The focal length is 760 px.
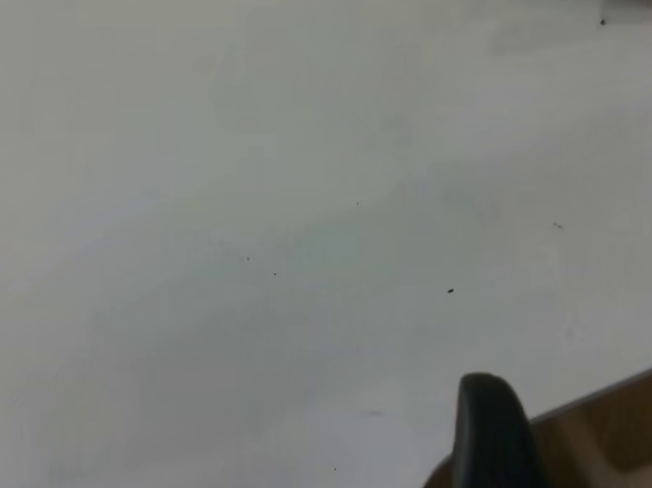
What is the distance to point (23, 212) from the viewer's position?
0.50 metres

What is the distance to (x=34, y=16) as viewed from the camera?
573mm

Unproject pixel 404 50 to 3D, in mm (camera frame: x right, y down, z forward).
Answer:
(56, -140, 555)

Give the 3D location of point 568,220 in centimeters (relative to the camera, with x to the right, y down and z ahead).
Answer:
(15.5, -1.5, 49.0)

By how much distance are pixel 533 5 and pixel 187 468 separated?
1.337 ft

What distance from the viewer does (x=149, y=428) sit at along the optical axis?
1.417 feet

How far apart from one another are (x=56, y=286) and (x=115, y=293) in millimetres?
37

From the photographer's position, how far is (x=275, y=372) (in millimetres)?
446

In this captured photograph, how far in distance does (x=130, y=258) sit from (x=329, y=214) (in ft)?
0.42

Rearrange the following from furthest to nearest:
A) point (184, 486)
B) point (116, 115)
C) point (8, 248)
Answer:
point (116, 115)
point (8, 248)
point (184, 486)

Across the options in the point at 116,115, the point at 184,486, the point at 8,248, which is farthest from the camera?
the point at 116,115

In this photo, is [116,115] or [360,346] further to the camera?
[116,115]

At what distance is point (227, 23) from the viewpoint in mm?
568

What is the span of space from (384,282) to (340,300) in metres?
0.03

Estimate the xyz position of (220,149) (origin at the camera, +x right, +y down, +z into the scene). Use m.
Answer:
(-0.071, -0.064, 0.518)

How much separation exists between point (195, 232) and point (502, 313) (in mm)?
198

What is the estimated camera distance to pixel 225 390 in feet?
1.45

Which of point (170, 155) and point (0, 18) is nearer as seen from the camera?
point (170, 155)

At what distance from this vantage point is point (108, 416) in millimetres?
436

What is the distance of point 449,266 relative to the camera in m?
0.48

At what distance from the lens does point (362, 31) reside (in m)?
0.56

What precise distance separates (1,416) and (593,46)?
46.0 centimetres
